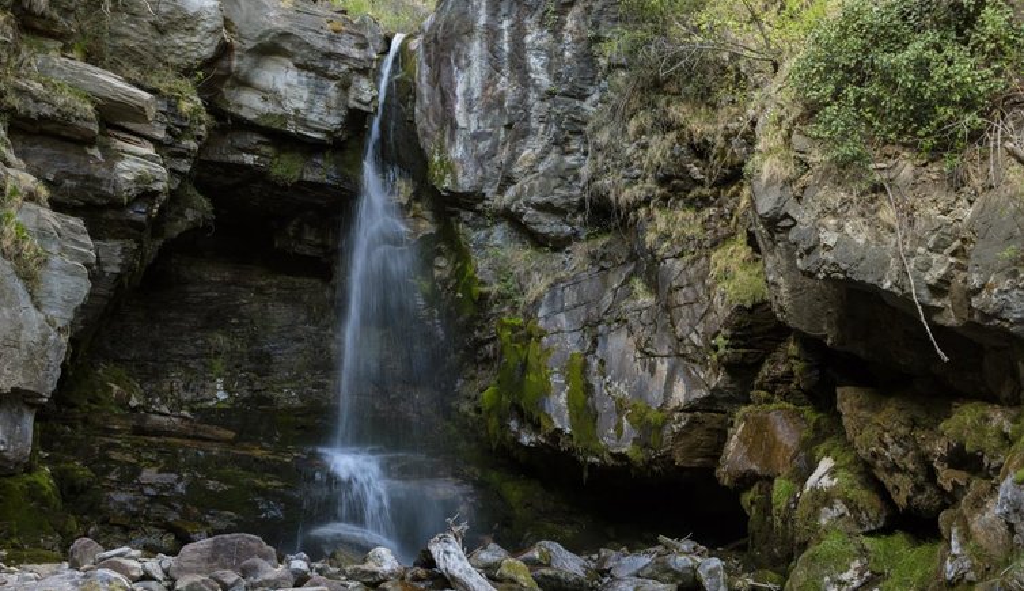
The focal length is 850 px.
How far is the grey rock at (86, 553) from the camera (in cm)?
827.3
